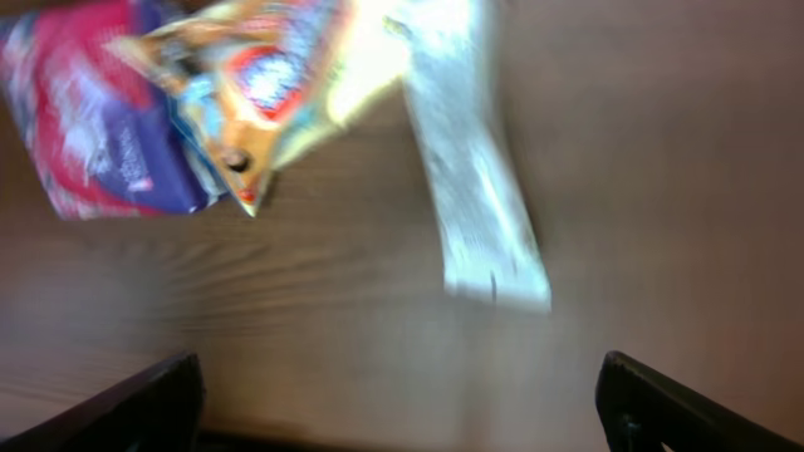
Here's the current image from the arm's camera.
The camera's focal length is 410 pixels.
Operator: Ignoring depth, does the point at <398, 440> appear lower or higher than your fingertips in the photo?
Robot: Lower.
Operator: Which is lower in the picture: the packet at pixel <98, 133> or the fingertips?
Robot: The fingertips.
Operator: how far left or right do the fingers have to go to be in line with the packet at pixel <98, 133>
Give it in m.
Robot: Left by 0.192 m.
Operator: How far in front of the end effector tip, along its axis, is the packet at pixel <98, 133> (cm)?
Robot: Approximately 18.4 cm.
